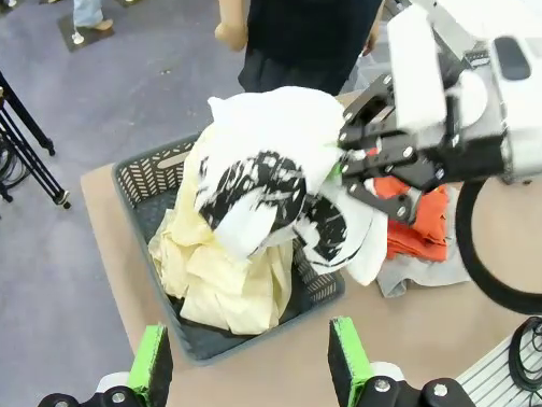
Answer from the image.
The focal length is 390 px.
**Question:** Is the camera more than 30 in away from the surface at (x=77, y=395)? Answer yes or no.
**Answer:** yes

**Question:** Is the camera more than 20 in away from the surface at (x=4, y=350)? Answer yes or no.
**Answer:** yes

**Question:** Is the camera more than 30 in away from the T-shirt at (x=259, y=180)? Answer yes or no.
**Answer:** no

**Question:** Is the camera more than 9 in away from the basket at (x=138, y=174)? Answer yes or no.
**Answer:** yes

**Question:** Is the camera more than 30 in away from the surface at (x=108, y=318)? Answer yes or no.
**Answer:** yes

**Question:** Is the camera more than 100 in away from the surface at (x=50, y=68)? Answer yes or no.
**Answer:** no

